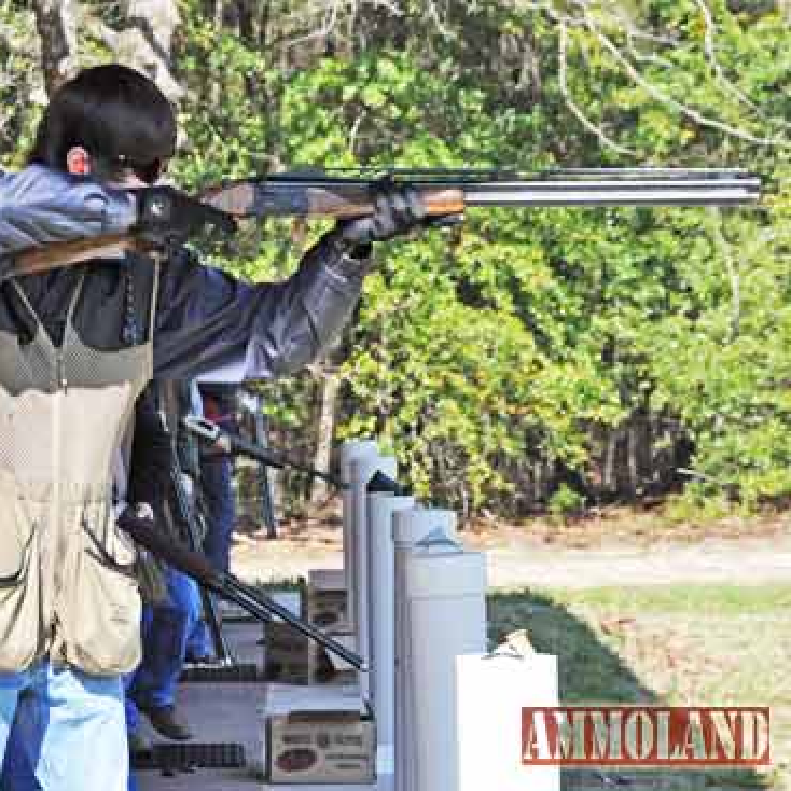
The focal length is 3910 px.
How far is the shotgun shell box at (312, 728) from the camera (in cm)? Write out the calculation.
Endpoints: (262, 734), (374, 734)
Real size ≈ 30.8 cm
Size in the image = 374 − 262 = 112 px
Depth = focal length × real size / size in the image = 3910 × 30.8 / 112 = 1075.2 cm
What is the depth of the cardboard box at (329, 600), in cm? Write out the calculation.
Endpoints: (333, 568), (333, 632)
Real size ≈ 24.1 cm
Size in the image = 632 − 568 = 64 px
Depth = focal length × real size / size in the image = 3910 × 24.1 / 64 = 1472.4 cm
